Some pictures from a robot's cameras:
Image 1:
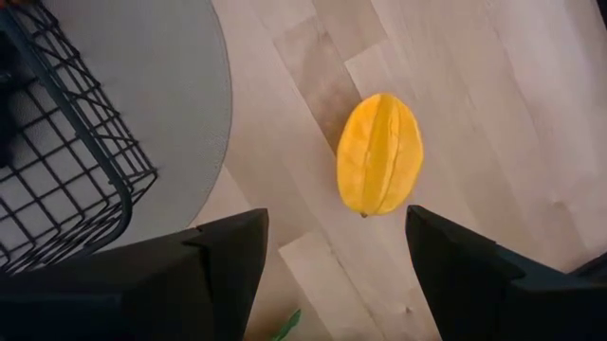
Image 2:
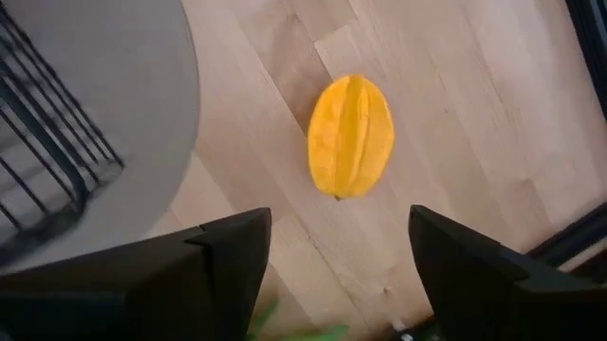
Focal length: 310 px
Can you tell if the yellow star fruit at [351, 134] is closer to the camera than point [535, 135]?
Yes
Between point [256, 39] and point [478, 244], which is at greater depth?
point [256, 39]
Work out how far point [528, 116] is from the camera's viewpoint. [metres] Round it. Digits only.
0.32
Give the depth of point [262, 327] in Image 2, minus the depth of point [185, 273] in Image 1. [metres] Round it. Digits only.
0.26
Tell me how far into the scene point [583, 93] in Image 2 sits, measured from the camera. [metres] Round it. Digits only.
0.32
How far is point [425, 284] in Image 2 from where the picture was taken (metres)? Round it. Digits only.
0.09
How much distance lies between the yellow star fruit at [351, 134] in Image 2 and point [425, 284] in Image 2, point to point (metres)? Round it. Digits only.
0.16
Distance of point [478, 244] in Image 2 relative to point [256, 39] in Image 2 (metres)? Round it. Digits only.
0.25
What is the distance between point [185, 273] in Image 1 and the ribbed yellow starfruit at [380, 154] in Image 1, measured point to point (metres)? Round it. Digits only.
0.20
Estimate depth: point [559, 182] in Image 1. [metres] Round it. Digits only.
0.32
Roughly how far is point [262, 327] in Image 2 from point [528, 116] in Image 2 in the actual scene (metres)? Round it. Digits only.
0.35
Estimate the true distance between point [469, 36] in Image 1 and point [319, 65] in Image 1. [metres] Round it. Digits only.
0.14
